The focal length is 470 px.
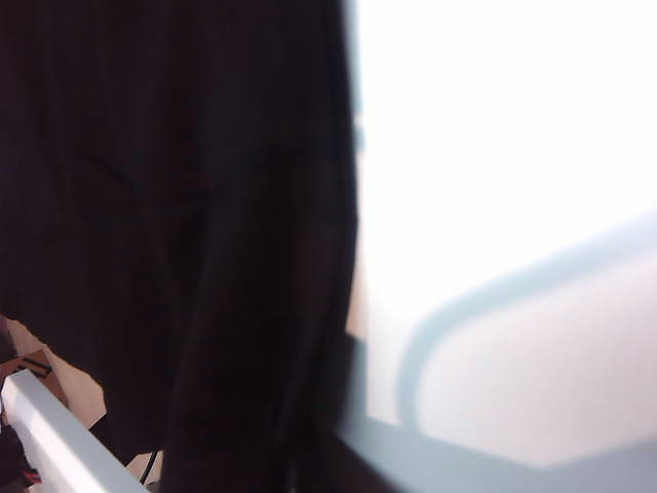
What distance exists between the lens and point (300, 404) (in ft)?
0.32

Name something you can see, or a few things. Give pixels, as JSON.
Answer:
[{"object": "T-shirt", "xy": [154, 204]}]
